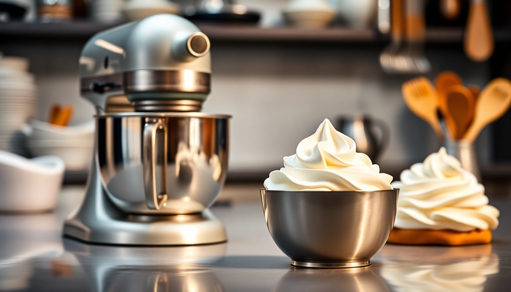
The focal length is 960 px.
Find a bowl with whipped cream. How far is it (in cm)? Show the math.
Pixel: (329, 203)
Endpoints: (310, 135), (346, 266)
Apparent size = sqrt((346 - 310)^2 + (266 - 135)^2) = 136 px
Actual size: about 16.2 cm
Distance = focal length * actual size / apparent size = 960 * 16.2 / 136 = 114.4 cm
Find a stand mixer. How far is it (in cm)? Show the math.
Pixel: (153, 137)
Endpoints: (151, 243), (153, 16)
Apparent size = sqrt((153 - 151)^2 + (243 - 16)^2) = 227 px
Actual size: about 34.4 cm
Distance = focal length * actual size / apparent size = 960 * 34.4 / 227 = 145.5 cm
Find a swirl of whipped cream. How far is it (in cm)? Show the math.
Pixel: (327, 165)
Endpoints: (271, 172), (391, 177)
Apparent size = sqrt((391 - 271)^2 + (177 - 172)^2) = 120 px
Actual size: about 14.6 cm
Distance = focal length * actual size / apparent size = 960 * 14.6 / 120 = 116.8 cm
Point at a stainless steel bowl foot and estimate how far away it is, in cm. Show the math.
Pixel: (330, 264)
Endpoints: (291, 264), (370, 264)
Apparent size = 370 - 291 = 79 px
Actual size: about 9.6 cm
Distance = focal length * actual size / apparent size = 960 * 9.6 / 79 = 116.7 cm
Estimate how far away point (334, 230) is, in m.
1.137
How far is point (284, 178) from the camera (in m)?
1.179
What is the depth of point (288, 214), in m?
1.147
